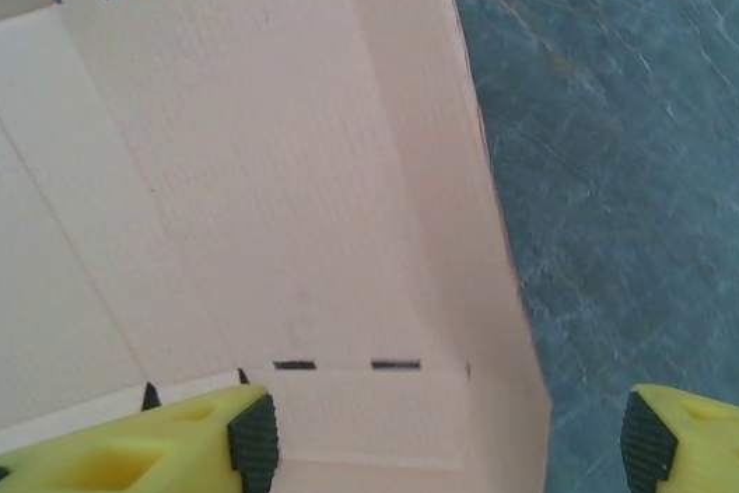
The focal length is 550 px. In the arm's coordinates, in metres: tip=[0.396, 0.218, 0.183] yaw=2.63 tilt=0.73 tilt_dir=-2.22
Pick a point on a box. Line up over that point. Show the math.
Box: at (244, 181)
Spot straight below the gripper: (411, 382)
Error right in the picture ≈ -0.059 m
Error up in the picture ≈ 0.066 m
Picture right, in the arm's axes = (cos(yaw), sin(yaw)) = (cos(2.63), sin(2.63)) = (-0.872, 0.490)
Picture up, in the arm's axes = (-sin(yaw), cos(yaw)) = (-0.490, -0.872)
Move = error right × picture right + error up × picture up = -0.059 × (-0.872, 0.490) + 0.066 × (-0.490, -0.872) = (0.019, -0.086) m
Goal = tip + move = (0.396, 0.218) + (0.019, -0.086) = (0.415, 0.132) m
Length of the move = √(0.019² + (-0.086)²) = 0.088 m
Lined up to begin with (within 0.02 m)? 0.088 ≥ 0.02, so no
